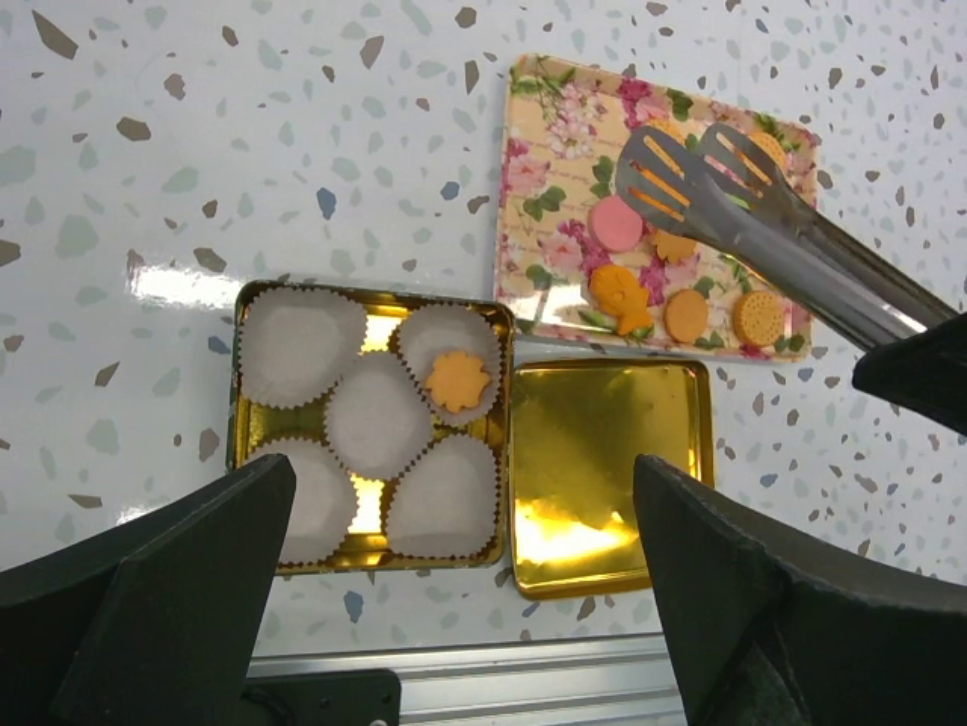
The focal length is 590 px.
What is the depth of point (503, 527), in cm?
39.1
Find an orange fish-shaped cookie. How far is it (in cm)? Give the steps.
Position in the image: (620, 295)
Opposite edges: (602, 312), (638, 286)
Size in the image = √((638 − 602)² + (312 − 286)²) = 44 px
True size ≈ 3.4 cm
Distance from the camera = focal length × true size / size in the image = 590 × 3.4 / 44 = 45.6 cm
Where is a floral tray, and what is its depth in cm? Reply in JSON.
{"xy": [571, 114], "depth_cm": 46.0}
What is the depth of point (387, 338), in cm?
38.4
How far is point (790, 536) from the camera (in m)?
0.091
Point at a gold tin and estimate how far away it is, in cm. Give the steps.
Position in the image: (585, 415)
Opposite edges: (611, 359), (611, 592)
Size in the image = 592 − 359 = 233 px
True size ≈ 17.9 cm
Distance from the camera = focal length × true size / size in the image = 590 × 17.9 / 233 = 45.3 cm
